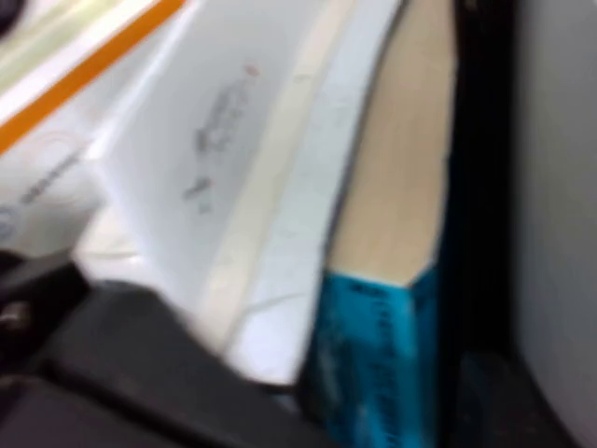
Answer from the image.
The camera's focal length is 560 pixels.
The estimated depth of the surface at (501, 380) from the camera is 10 cm.
